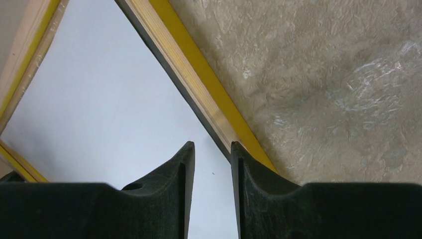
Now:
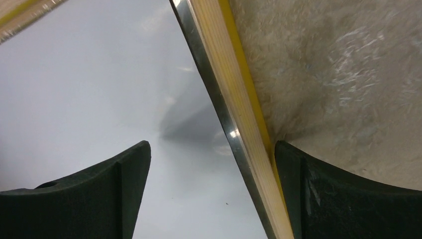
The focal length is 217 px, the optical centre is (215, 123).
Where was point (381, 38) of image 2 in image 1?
[400, 67]
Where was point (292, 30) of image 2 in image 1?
[312, 63]
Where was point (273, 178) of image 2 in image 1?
hidden
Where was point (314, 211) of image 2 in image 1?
on the gripper
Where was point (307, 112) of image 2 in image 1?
[332, 135]
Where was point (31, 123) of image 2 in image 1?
[97, 140]
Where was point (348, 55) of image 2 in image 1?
[368, 83]
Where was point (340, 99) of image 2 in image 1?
[364, 123]
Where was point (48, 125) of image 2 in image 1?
[110, 142]
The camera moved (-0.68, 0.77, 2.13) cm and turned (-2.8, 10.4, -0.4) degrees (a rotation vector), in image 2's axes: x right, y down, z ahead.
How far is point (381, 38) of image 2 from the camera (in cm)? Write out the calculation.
Same point in image 1: (400, 67)
Lens distortion: small
Without the rotation = (400, 67) rotated by (2.8, -10.4, 0.4) degrees = (343, 64)
Shift in x = 343 - 381 = -38 px
Pixels from centre = 343 - 215 = 128 px
Depth = (focal length * move right - pixels from centre * move ahead) / shift = (217 * (-0.68) - 128 * 2.13) / (-38) = (-147.56 - 272.64) / (-38) = -420.2 / (-38) = 11.1 cm
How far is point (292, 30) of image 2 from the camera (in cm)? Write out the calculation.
Same point in image 1: (312, 63)
Lens distortion: small
Without the rotation = (312, 63) rotated by (2.8, -10.4, 0.4) degrees = (269, 56)
Shift in y = 56 - 30 = 26 px
Pixels from centre = 56 - 123 = -67 px
Depth = (focal length * move down - pixels from centre * move ahead) / shift = (217 * 0.77 - (-67) * 2.13) / 26 = (167.09 - (-142.71)) / 26 = 309.8 / 26 = 11.9 cm
